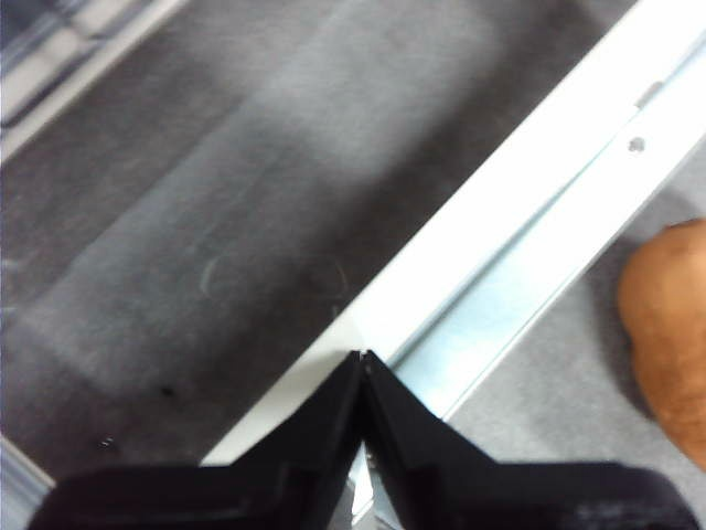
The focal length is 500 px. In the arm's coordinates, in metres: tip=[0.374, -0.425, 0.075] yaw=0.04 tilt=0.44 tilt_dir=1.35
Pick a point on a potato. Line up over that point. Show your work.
Potato: at (663, 281)
Spot straight below the gripper: (346, 358)
Gap right in the picture ≈ 0.103 m
Gap up in the picture ≈ 0.027 m
Picture right, in the arm's axes = (cos(yaw), sin(yaw)) = (cos(0.04), sin(0.04)) = (0.999, 0.040)
Picture up, in the arm's axes = (-sin(yaw), cos(yaw)) = (-0.040, 0.999)
Move = gap right · picture right + gap up · picture up = 0.103 · (0.999, 0.040) + 0.027 · (-0.040, 0.999) = (0.102, 0.031) m
Target = tip + move = (0.374, -0.425) + (0.102, 0.031) = (0.476, -0.394) m
Distance to move = √(0.102² + 0.031²) = 0.107 m
Lined up before the move (within 0.02 m)? 0.107 ≥ 0.02, so no
